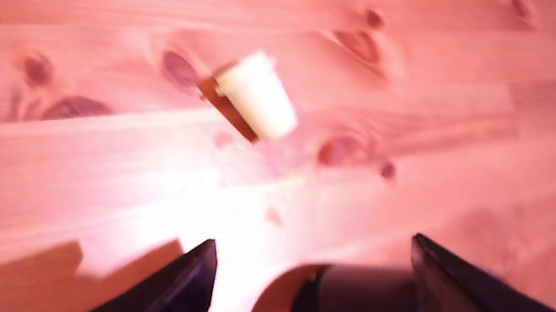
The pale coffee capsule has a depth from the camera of 0.233 meters.
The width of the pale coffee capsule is 0.029 meters.
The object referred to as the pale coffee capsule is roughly 0.045 meters long.
